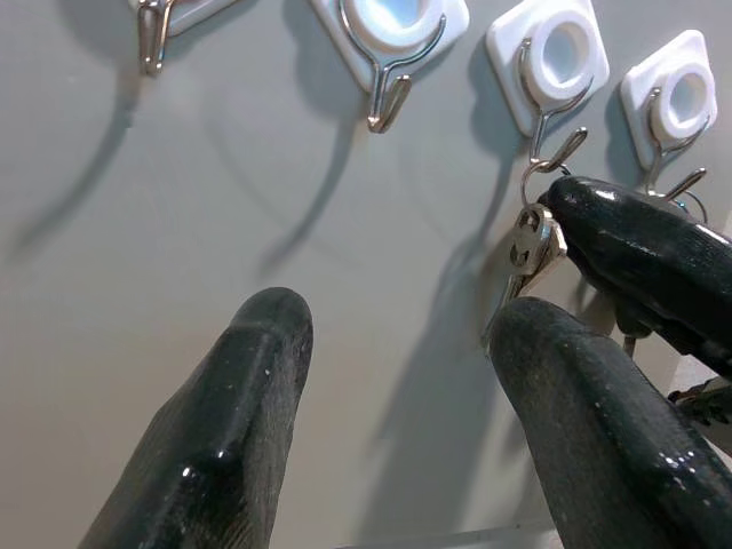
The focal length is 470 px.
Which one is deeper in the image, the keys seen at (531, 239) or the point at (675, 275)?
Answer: The keys seen at (531, 239).
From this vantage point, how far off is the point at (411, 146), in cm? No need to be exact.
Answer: 14 cm.
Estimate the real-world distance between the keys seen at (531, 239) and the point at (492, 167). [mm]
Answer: 28 mm.
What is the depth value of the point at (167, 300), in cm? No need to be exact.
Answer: 13 cm.
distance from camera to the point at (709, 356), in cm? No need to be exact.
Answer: 13 cm.
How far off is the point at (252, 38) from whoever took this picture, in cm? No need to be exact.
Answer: 12 cm.
